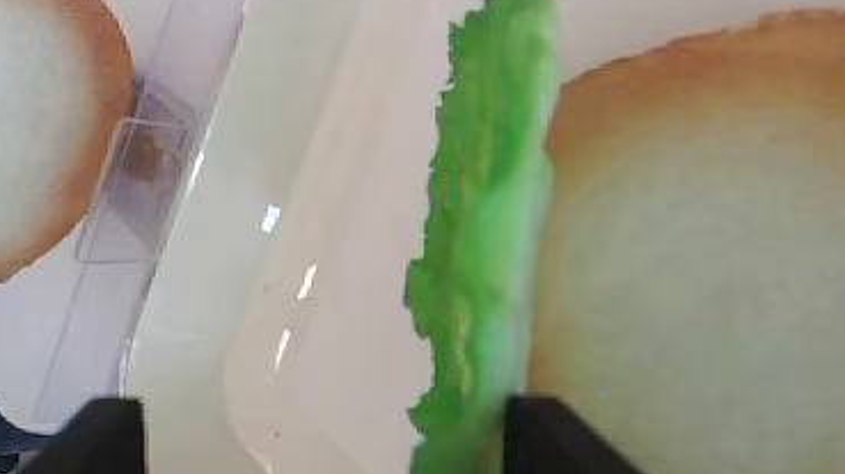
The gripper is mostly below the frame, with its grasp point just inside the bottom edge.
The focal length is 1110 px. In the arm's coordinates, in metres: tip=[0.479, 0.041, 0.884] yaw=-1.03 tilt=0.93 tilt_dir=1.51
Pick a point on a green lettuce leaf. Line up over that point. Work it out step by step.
Green lettuce leaf: pixel (468, 287)
Spot straight below the gripper: (687, 436)
Offset right in the image ≈ 0.011 m (as if seen from straight overhead; perspective puts the point's pixel left of the landing spot)
Offset up in the image ≈ 0.020 m
Image right, in the arm's axes = (cos(yaw), sin(yaw)) = (cos(-1.03), sin(-1.03)) = (0.515, -0.857)
Image up, in the arm's axes = (-sin(yaw), cos(yaw)) = (0.857, 0.515)
Move = offset right · image right + offset up · image up = 0.011 · (0.515, -0.857) + 0.020 · (0.857, 0.515) = (0.023, 0.001) m
Target = tip + move = (0.479, 0.041) + (0.023, 0.001) = (0.502, 0.042) m
Distance to move = √(0.023² + 0.001²) = 0.023 m
Lined up before moving (within 0.02 m)? 0.023 ≥ 0.02, so no
